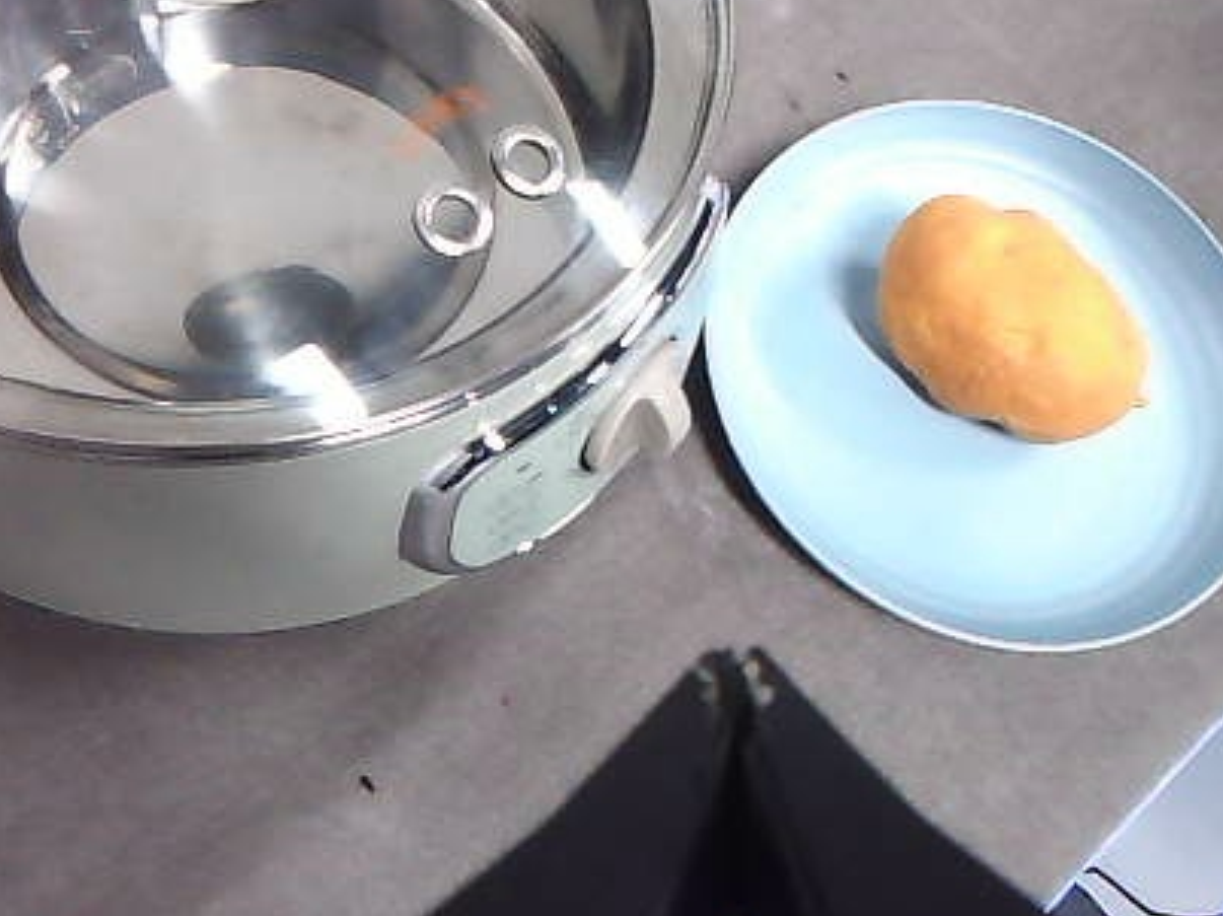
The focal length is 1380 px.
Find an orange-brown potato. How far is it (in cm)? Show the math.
Location: (1011, 314)
Endpoints: (904, 221), (1108, 425)
Apparent span = √((1108 − 904)² + (425 − 221)²) = 288 px
True span ≈ 9.2 cm
Depth = focal length × true span / apparent span = 1380 × 9.2 / 288 = 44.1 cm
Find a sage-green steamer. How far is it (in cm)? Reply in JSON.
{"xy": [196, 552], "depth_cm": 30.8}
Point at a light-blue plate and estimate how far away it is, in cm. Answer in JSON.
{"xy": [1017, 537], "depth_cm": 44.1}
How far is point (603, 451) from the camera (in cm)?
33.4
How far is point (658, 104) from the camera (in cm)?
33.6
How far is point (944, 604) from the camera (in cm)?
42.5
